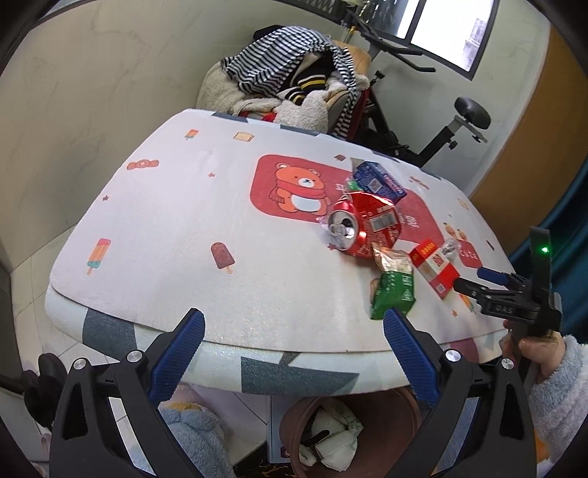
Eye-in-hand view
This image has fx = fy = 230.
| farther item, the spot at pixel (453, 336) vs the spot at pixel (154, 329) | the spot at pixel (453, 336) |
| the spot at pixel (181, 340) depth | 8.4 centimeters |
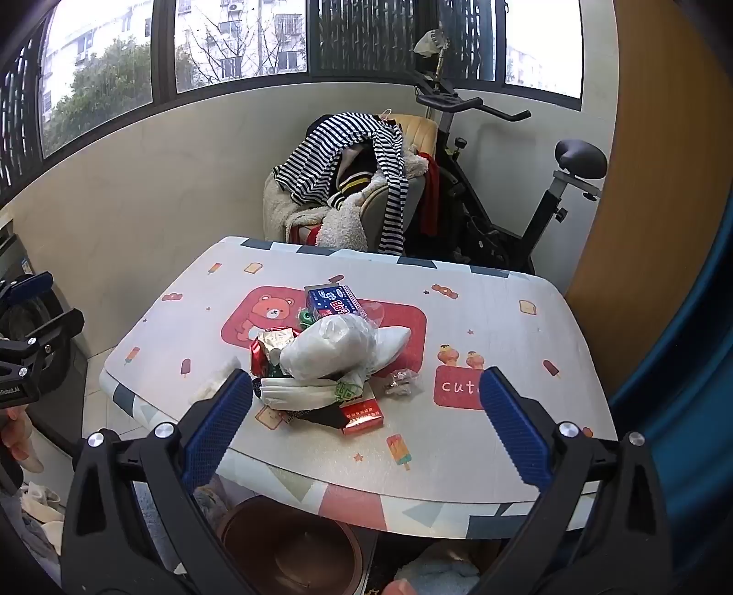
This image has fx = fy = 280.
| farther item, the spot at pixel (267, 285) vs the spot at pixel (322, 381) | the spot at pixel (267, 285) |
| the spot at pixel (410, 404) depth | 38.0 centimeters |
